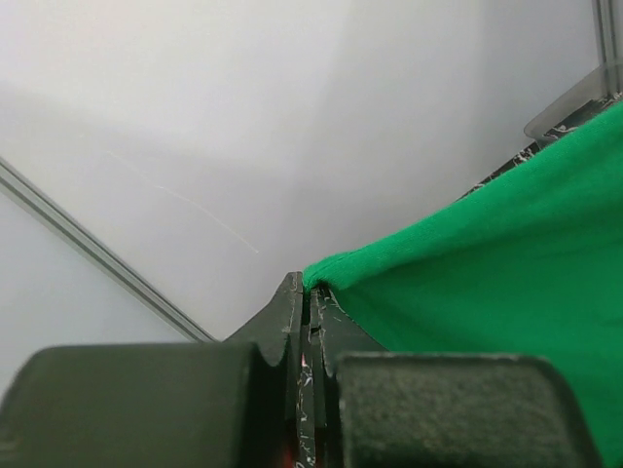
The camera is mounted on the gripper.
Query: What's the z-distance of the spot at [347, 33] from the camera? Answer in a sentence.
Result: The spot at [347, 33] lies at roughly 72.2 cm from the camera.
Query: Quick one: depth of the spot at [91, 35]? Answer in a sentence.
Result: The depth at the spot at [91, 35] is 60.2 cm.
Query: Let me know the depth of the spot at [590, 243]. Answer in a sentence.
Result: The depth at the spot at [590, 243] is 13.6 cm.
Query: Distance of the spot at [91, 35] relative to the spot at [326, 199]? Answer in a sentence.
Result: Between the spot at [326, 199] and the spot at [91, 35], the distance is 52.3 cm.
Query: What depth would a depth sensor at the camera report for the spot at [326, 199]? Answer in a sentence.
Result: Seen from the camera, the spot at [326, 199] lies at a depth of 86.4 cm.
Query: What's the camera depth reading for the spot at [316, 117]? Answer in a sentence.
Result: From the viewpoint of this photo, the spot at [316, 117] is 77.4 cm away.
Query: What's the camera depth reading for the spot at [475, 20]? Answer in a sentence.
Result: Measured from the camera, the spot at [475, 20] is 79.2 cm away.
